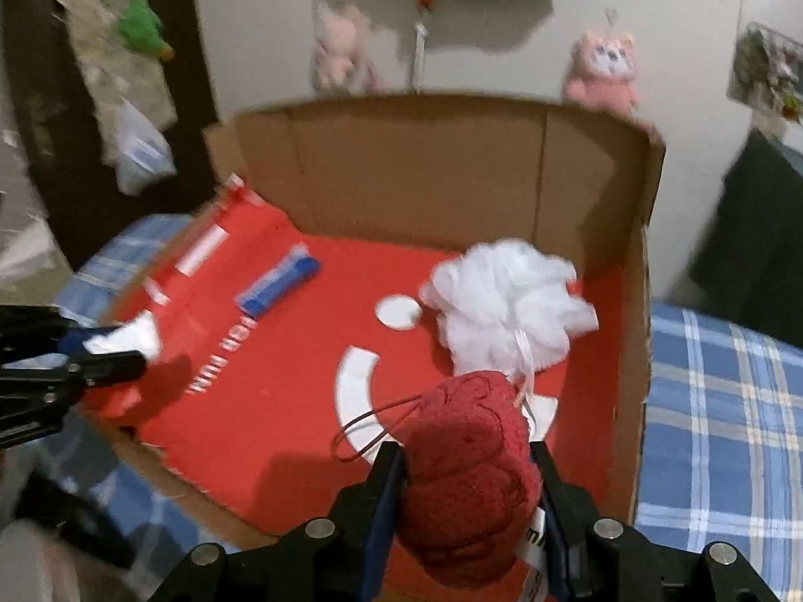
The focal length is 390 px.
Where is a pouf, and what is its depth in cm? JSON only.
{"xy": [511, 310], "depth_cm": 21.6}
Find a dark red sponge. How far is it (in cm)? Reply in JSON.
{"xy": [470, 475], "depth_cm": 9.3}
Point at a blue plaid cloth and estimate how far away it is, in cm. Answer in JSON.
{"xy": [756, 444], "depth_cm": 20.6}
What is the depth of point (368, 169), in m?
0.290
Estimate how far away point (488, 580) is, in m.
0.086
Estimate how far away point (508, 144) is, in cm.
24.2
